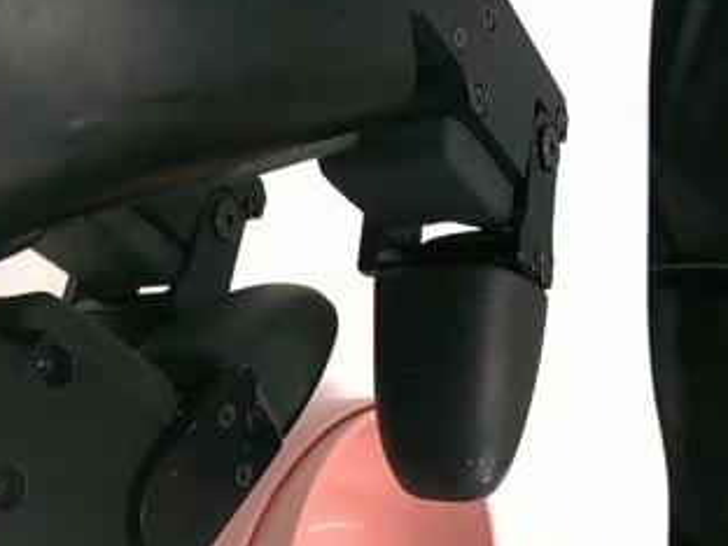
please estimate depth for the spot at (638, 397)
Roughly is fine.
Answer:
Estimated at 56 centimetres.
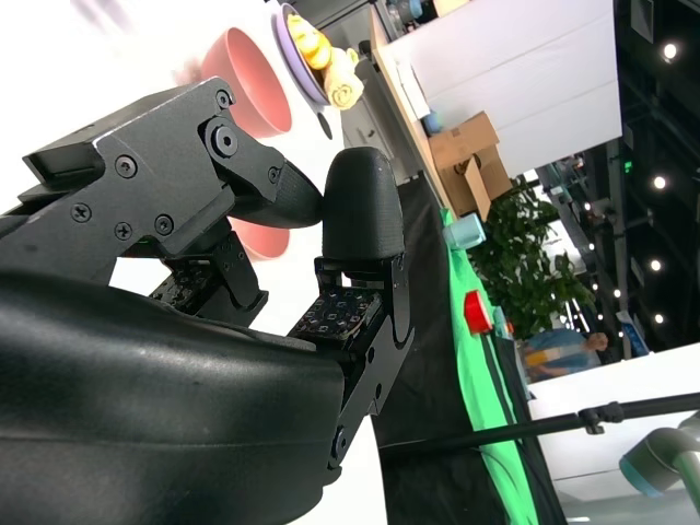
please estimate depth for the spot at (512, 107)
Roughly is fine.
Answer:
Estimated at 221 centimetres.
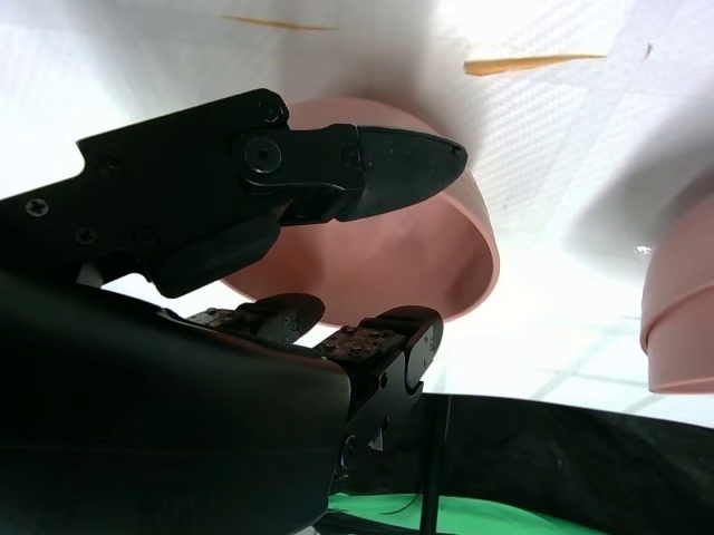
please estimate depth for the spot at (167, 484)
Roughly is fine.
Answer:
Estimated at 6 centimetres.
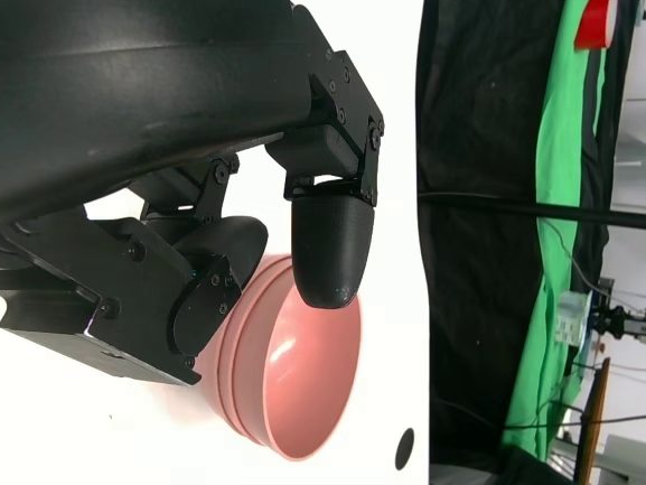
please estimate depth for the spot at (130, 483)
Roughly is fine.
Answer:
Estimated at 27 centimetres.
